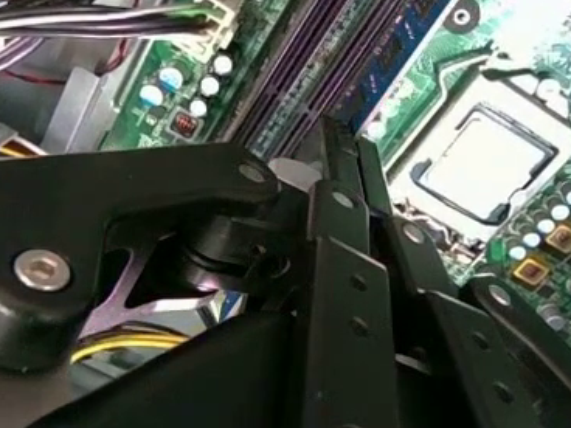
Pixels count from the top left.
the white plug at (218, 5) depth	17.5 centimeters
pixel (129, 121) depth from viewpoint	22.3 centimeters
pixel (245, 338) camera range	8.4 centimeters
pixel (391, 358) distance from lens	8.3 centimeters
camera range to pixel (478, 216)	22.5 centimeters
